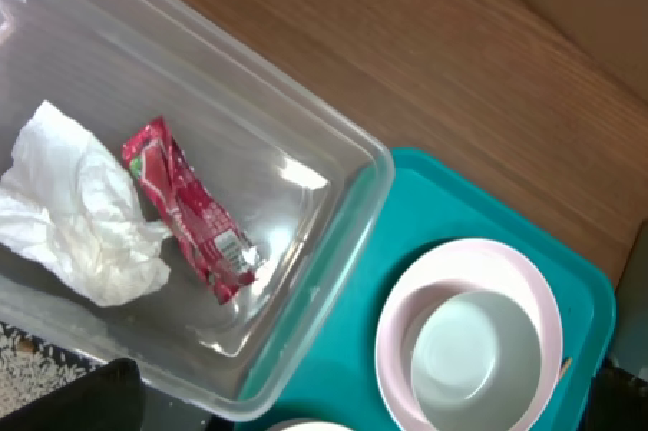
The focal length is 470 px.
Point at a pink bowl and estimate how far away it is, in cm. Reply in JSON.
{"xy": [470, 264], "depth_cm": 41.7}
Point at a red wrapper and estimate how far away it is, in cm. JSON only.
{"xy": [218, 249], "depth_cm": 33.8}
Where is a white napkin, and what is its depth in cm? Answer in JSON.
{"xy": [59, 212], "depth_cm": 28.4}
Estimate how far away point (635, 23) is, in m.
0.434
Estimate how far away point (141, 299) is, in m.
0.329
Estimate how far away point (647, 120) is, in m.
0.518
